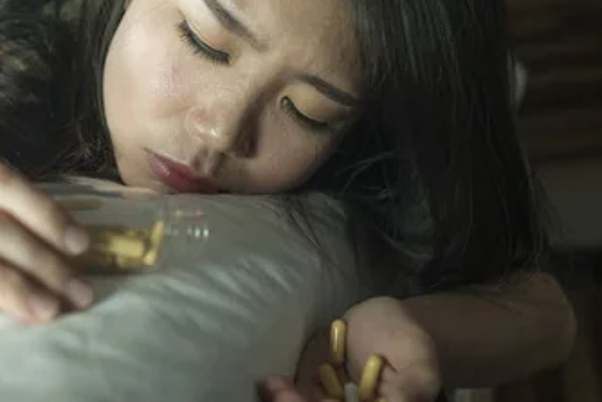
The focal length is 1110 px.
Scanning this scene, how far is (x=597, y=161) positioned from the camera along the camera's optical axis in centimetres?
189

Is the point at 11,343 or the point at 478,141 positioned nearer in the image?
the point at 11,343

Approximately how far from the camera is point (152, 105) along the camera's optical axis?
841mm

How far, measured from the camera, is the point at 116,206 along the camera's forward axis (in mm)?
699

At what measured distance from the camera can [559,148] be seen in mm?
1881

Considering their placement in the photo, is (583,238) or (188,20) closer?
(188,20)

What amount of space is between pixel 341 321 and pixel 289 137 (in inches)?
7.4

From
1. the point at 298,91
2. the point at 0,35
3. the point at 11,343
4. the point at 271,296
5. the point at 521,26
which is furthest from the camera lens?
the point at 521,26

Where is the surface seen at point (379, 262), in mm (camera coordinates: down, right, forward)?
(50, 63, 912)

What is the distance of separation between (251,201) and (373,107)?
142 mm

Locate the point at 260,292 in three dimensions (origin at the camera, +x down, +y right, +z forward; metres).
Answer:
(0.05, -0.02, 0.65)

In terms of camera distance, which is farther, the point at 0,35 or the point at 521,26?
the point at 521,26

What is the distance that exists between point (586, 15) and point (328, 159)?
102 cm

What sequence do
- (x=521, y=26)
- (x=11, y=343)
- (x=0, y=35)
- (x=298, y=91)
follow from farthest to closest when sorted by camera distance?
(x=521, y=26)
(x=0, y=35)
(x=298, y=91)
(x=11, y=343)

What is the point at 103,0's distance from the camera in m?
0.98

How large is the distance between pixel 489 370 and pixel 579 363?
2.32 ft

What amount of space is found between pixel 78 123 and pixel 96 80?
40mm

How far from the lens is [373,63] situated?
84cm

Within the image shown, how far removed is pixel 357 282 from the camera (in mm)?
840

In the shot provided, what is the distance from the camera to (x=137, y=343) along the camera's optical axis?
54 cm

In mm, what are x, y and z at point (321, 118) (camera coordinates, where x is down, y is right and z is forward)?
(-63, 16, 847)

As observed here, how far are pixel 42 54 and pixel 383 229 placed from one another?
336 mm

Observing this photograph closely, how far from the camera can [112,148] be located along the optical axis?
2.99 feet
